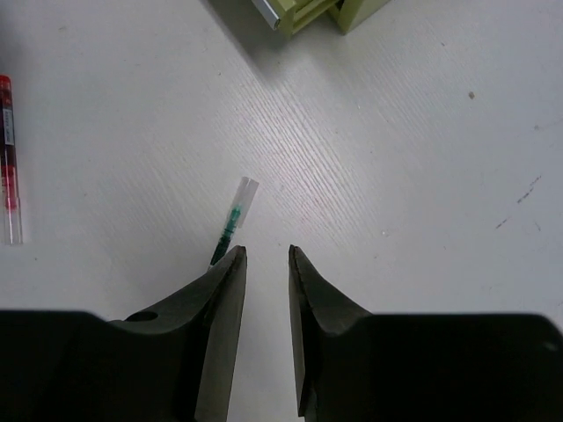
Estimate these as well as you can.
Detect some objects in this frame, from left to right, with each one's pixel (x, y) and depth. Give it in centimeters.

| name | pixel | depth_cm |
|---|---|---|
| red marker | [8, 161] | 28.7 |
| green marker | [243, 200] | 30.9 |

